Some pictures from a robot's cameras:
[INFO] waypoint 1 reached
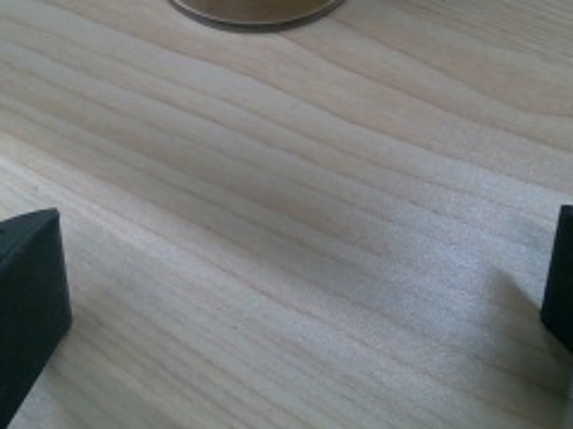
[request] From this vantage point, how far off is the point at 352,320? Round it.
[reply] roughly 9 centimeters
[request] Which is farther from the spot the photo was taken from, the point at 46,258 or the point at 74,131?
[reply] the point at 74,131
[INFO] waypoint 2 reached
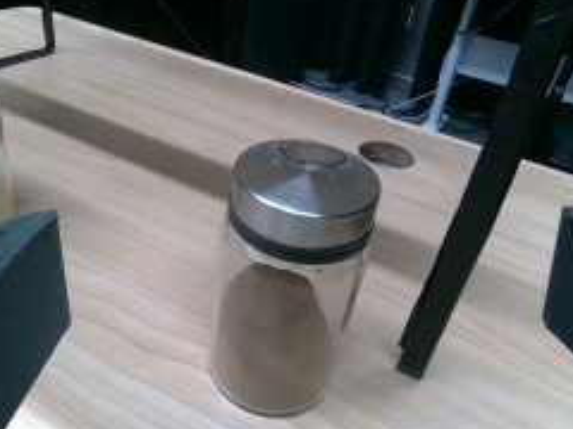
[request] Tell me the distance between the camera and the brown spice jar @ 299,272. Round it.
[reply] roughly 19 centimeters
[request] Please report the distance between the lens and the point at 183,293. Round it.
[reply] roughly 28 centimeters
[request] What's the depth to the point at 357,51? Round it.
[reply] roughly 231 centimeters
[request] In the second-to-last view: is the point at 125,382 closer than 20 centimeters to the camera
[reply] yes
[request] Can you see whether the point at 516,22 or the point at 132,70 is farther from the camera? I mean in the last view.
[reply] the point at 516,22
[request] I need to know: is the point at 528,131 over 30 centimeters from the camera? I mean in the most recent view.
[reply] no
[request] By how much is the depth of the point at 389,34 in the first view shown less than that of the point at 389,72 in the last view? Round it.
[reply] 222 centimeters
